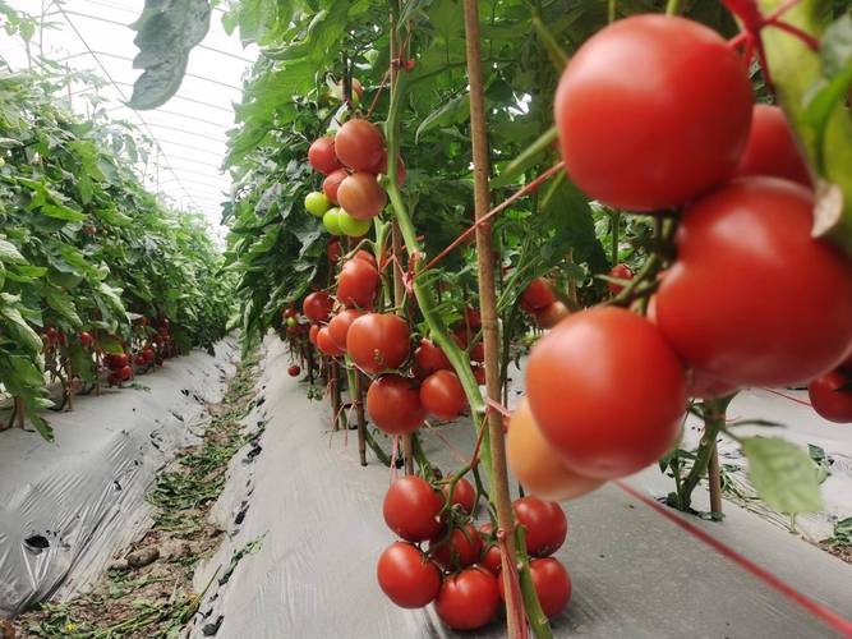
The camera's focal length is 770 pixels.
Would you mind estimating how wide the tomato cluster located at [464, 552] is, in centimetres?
18.6 centimeters.
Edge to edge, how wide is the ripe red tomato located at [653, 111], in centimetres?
7.6 centimeters.
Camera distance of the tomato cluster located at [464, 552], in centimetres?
85.0 centimeters.
